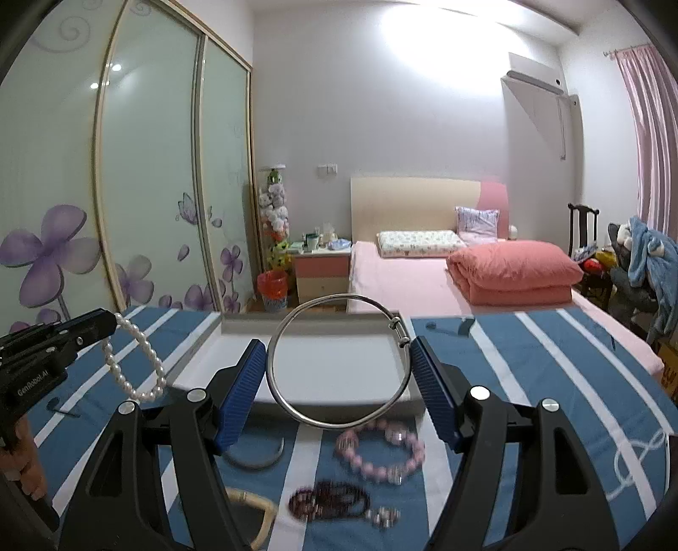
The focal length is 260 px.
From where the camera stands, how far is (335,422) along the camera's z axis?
0.851 ft

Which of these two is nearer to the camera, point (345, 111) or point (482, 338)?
point (482, 338)

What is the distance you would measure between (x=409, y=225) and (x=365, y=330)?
1.884 m

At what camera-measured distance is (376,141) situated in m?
2.037

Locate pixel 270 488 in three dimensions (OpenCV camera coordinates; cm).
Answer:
(-6.3, 19.8, 17.7)

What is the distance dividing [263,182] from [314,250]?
2.512 feet

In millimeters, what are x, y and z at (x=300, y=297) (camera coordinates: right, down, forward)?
(-319, 187, 2169)

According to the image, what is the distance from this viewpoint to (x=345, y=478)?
0.191 meters

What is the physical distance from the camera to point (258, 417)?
26.3 cm

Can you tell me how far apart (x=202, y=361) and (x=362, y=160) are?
2.116m

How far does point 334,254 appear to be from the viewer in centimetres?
201.6

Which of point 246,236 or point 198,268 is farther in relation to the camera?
point 246,236

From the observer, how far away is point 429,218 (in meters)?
2.119

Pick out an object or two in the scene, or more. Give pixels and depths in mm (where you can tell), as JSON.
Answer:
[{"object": "pearl bracelet", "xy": [136, 365]}, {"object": "dark bead bracelet", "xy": [335, 505]}, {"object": "tray", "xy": [204, 348], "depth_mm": 376}, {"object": "pink bead bracelet", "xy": [382, 449]}, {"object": "beige bangle", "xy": [254, 509]}, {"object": "silver bangle", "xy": [339, 418]}]

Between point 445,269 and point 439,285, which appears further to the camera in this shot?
point 445,269

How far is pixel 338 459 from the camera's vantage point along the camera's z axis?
0.213 m

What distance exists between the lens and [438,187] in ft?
6.717

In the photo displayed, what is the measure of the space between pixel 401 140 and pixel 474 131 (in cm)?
72.6
